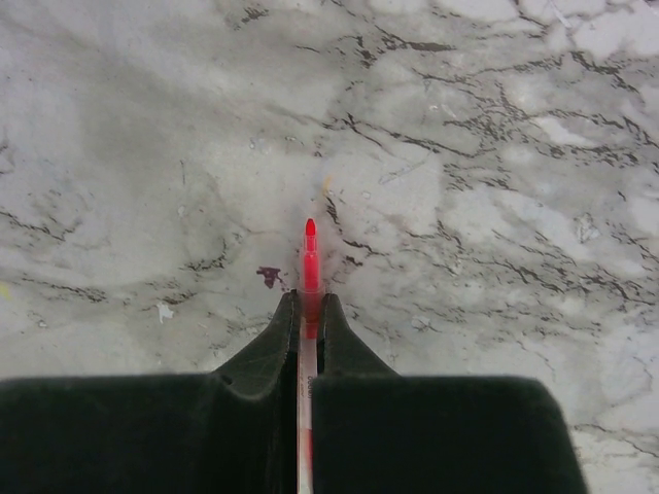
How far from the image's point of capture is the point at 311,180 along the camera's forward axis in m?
0.136

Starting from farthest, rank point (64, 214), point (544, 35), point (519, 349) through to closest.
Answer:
1. point (519, 349)
2. point (64, 214)
3. point (544, 35)

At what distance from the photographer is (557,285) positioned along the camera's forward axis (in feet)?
0.502

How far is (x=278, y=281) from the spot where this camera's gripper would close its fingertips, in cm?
1.7

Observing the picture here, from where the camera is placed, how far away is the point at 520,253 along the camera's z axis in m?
0.147

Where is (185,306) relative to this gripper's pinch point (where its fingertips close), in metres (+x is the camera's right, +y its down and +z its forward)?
(-0.052, 0.003, 0.009)

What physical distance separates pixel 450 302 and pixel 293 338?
79 mm

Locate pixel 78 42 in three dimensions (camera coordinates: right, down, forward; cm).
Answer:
(-7.5, -6.2, 11.8)

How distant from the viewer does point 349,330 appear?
0.103 meters

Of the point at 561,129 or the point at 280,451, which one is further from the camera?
the point at 561,129

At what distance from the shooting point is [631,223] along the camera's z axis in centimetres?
14.2

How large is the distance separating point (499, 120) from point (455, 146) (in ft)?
0.051

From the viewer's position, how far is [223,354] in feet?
0.551

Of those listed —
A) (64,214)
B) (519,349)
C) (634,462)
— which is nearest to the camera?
(64,214)

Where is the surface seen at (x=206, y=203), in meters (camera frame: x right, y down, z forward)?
(-0.044, -0.016, 0.140)

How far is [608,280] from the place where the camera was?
0.498 feet

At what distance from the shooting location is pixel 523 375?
0.563 feet

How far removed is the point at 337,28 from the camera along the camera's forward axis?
0.117 m

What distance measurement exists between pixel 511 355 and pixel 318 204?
103 millimetres

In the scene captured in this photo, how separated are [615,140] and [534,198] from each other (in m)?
0.030

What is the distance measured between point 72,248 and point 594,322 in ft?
0.668

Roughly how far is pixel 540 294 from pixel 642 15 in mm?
94

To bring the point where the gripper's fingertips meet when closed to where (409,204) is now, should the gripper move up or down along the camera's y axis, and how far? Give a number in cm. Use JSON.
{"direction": "up", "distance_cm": 3.5}

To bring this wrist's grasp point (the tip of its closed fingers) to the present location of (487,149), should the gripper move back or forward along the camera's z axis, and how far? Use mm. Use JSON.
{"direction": "back", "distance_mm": 18}

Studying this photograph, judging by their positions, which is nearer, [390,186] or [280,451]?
[280,451]

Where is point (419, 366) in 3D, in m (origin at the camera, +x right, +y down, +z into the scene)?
(0.037, 0.049, 0.170)

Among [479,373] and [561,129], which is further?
[479,373]
